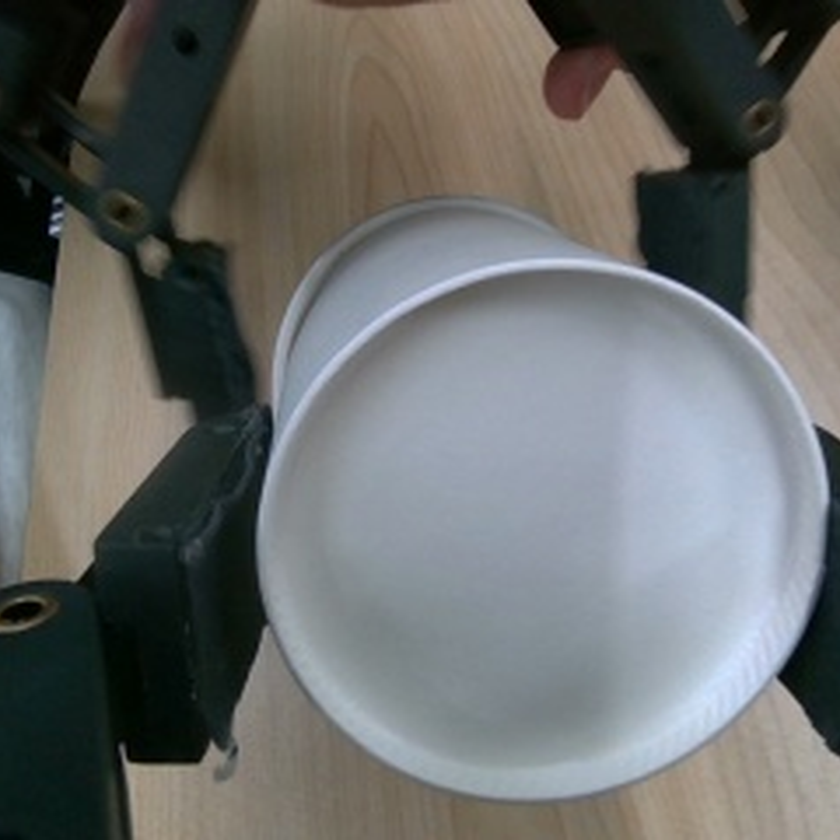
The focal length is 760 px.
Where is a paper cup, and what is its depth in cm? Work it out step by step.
Pixel: (547, 495)
Edge pixels: (407, 768), (639, 270)
Apparent size = √((639 - 407)² + (768 - 270)²) = 549 px
Actual size ≈ 5.2 cm
Depth = focal length × actual size / apparent size = 760 × 5.2 / 549 = 7.2 cm
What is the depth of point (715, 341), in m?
0.07
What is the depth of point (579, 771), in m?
0.08
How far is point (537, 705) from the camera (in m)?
0.08
